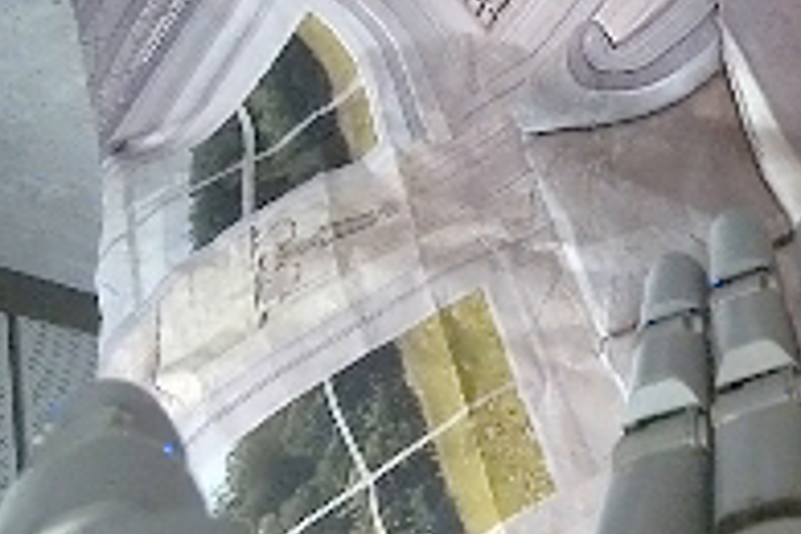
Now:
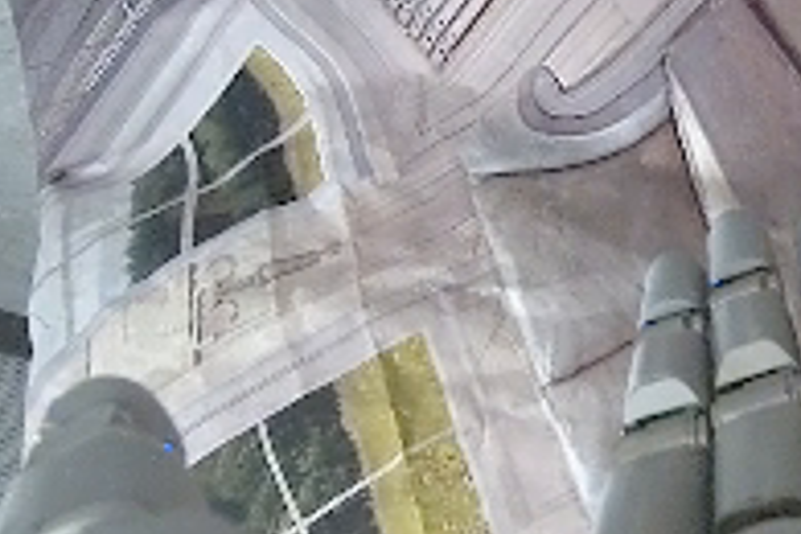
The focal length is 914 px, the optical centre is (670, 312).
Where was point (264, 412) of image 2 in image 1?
[328, 371]
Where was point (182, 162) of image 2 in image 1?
[239, 129]
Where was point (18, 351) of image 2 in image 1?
[81, 324]
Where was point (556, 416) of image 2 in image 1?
[615, 369]
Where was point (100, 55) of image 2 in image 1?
[155, 26]
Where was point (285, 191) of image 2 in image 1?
[340, 154]
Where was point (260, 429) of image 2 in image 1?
[325, 386]
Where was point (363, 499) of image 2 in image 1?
[428, 453]
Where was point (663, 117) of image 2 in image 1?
[715, 68]
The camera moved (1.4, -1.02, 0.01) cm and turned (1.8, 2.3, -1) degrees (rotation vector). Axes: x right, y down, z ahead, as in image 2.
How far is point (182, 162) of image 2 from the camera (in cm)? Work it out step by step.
Same point in image 1: (239, 129)
Lens distortion: small, but non-square pixels can throw off triangulation
Depth by eye ≈ 84.8 cm
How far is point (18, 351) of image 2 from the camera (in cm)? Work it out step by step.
Same point in image 1: (81, 324)
Lens distortion: small
Without the rotation = (81, 324) rotated by (-1.8, -2.3, 1) degrees = (27, 343)
Shift in x = 27 − 18 = 9 px, too small to triangulate
Depth by eye ≈ 160.5 cm
